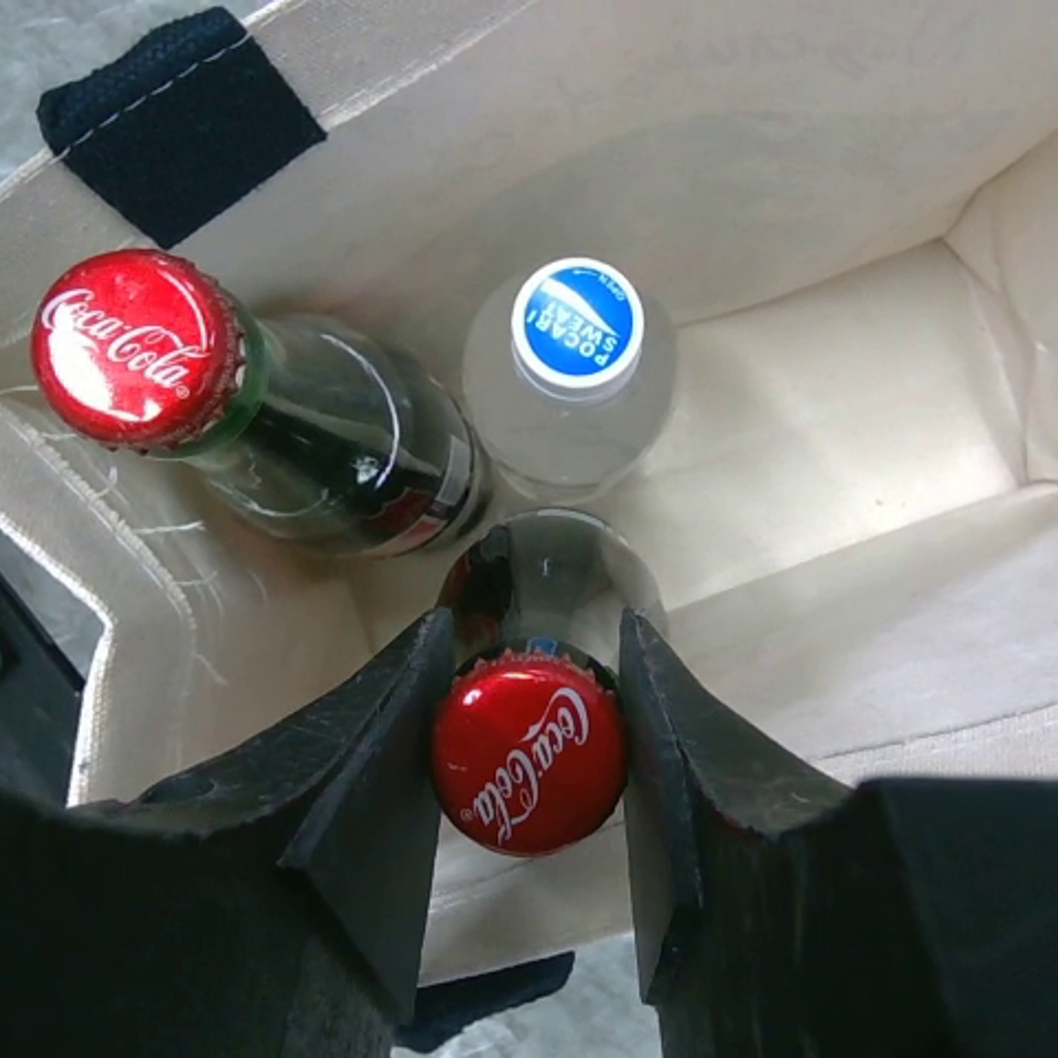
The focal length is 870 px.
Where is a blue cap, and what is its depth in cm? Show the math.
Location: (578, 331)
Edges: (578, 258), (578, 397)
Size in pixels = 397 - 258 = 139 px
Physical size: about 3.1 cm
Distance = focal length * physical size / size in pixels = 870 * 3.1 / 139 = 19.4 cm
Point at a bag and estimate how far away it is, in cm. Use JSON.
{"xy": [836, 133], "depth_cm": 25.4}
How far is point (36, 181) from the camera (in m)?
0.14
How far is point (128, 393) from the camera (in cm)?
11.4
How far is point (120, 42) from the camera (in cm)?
40.0
